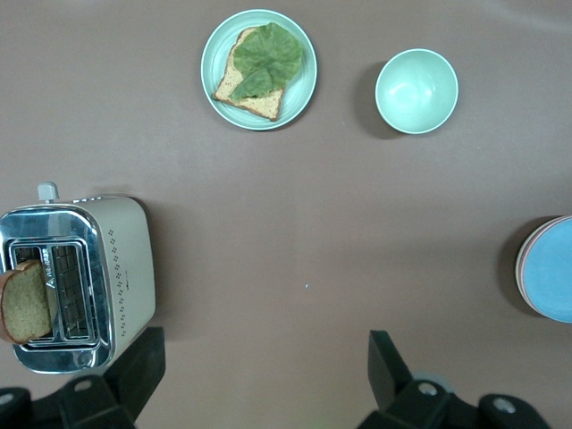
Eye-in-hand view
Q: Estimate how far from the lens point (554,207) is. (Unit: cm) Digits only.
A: 63.7
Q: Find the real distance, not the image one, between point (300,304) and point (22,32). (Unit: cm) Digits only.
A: 70.3
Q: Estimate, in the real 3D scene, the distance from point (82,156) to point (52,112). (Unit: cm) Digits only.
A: 9.5
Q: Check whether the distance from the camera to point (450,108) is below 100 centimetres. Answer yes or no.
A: Yes.
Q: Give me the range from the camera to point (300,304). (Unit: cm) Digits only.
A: 67.0
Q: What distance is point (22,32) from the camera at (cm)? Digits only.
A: 61.1
